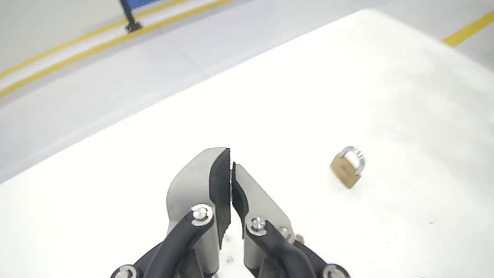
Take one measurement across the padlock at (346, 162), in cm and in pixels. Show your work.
Real size ≈ 4.3 cm
Opposite edges: (337, 153), (361, 176)
Size in pixels = √((361 - 337)² + (176 - 153)²) = 33 px
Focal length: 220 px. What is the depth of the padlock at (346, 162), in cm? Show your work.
Distance = focal length × real size / size in pixels = 220 × 4.3 / 33 = 28.7 cm
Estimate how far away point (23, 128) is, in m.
1.274
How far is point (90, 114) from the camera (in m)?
1.299
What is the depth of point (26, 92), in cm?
141.4
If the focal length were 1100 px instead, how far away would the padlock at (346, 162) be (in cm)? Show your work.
Distance = focal length × real size / size in pixels = 1100 × 4.3 / 33 = 143.3 cm
